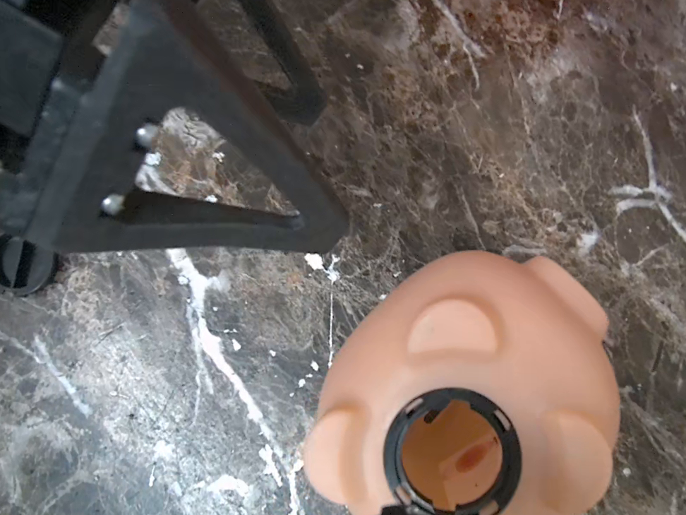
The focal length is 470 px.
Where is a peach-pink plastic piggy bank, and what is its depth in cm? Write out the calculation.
Position in the image: (468, 419)
Edges: (345, 342), (612, 460)
Size in the image = √((612 − 345)² + (460 − 342)²) = 292 px
Physical size ≈ 9.2 cm
Depth = focal length × physical size ÷ size in the image = 470 × 9.2 ÷ 292 = 14.8 cm
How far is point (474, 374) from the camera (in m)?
0.147
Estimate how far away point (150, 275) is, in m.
0.248
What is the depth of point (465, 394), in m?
0.150
